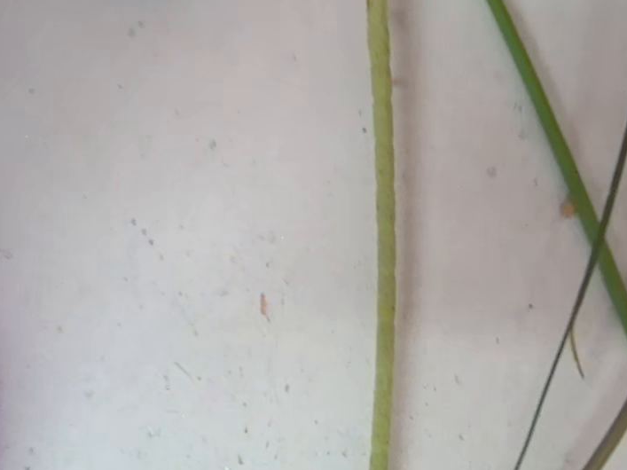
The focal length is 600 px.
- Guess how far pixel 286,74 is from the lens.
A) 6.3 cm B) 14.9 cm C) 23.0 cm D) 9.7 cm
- C
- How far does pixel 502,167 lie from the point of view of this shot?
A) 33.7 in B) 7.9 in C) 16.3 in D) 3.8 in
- B
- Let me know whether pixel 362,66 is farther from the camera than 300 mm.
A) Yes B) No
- B
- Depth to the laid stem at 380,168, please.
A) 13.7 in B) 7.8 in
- B
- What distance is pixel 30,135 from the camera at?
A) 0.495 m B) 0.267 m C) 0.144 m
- B
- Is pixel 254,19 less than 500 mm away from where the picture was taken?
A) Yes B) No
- A
